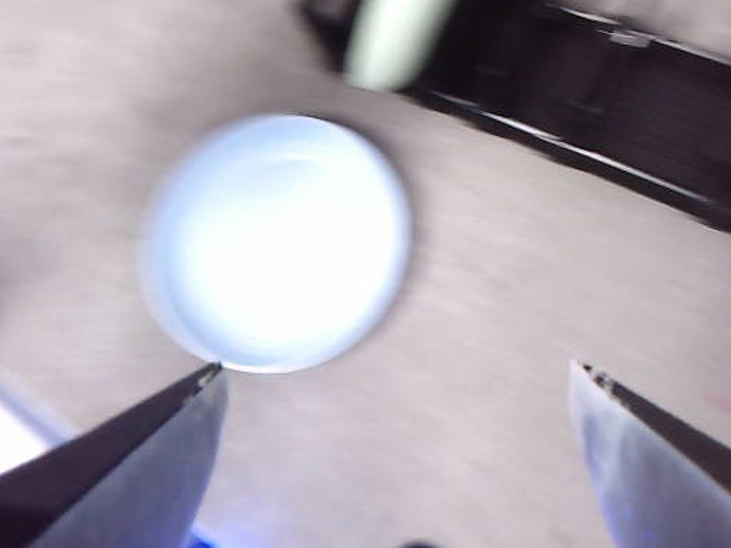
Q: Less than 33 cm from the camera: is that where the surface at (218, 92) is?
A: no
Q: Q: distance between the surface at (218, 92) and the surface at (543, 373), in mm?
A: approx. 359 mm
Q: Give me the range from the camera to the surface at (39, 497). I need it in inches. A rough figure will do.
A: approx. 3 in
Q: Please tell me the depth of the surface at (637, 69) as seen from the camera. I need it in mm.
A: approx. 461 mm
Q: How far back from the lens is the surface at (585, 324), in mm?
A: approx. 431 mm
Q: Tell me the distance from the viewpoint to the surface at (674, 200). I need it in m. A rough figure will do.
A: approx. 0.43 m
